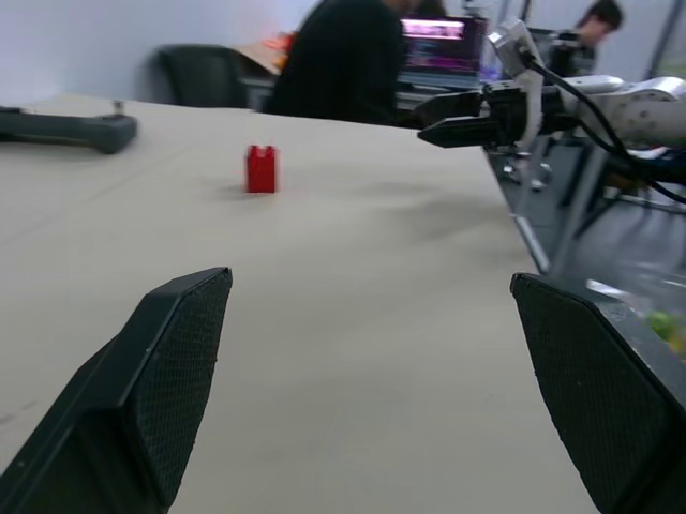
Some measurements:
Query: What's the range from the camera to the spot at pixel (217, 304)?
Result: 4 in
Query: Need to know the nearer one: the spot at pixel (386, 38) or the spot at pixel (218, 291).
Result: the spot at pixel (218, 291)
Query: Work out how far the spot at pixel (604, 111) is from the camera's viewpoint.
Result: 15 in
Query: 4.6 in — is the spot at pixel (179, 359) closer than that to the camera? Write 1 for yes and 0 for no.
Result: 1
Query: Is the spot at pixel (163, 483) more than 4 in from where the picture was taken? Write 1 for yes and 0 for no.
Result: 0
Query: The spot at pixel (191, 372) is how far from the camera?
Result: 3 in
